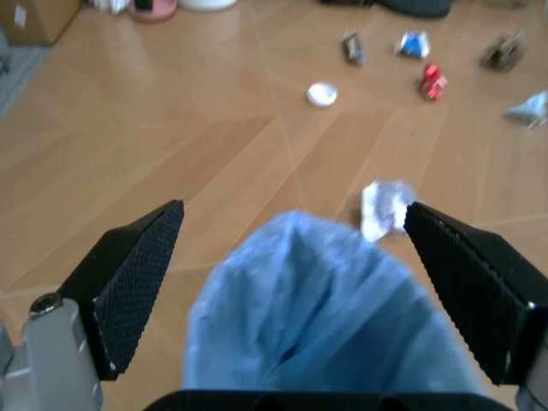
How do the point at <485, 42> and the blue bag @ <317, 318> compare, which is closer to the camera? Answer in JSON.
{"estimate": "blue bag @ <317, 318>"}
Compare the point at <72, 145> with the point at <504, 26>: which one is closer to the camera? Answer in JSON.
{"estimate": "point at <72, 145>"}
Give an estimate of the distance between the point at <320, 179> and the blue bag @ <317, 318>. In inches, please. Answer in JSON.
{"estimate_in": 17}
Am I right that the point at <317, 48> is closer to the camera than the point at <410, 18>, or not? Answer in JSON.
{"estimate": true}
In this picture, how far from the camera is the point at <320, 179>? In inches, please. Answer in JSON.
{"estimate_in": 28}
